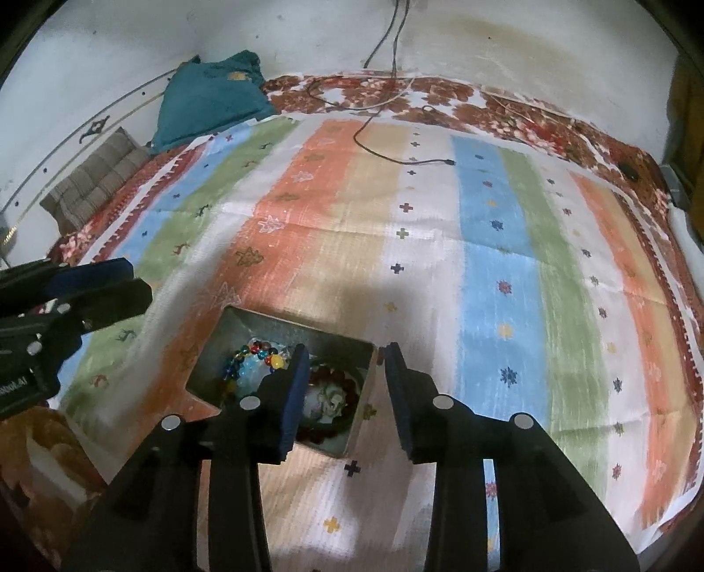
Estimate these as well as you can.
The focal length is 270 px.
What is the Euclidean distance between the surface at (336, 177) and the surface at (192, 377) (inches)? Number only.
15
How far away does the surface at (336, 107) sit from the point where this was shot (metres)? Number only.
0.66
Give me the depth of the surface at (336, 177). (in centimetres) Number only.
44
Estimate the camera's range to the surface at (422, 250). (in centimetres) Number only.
34
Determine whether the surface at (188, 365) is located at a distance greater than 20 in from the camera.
no
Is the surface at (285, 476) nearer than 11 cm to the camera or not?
no
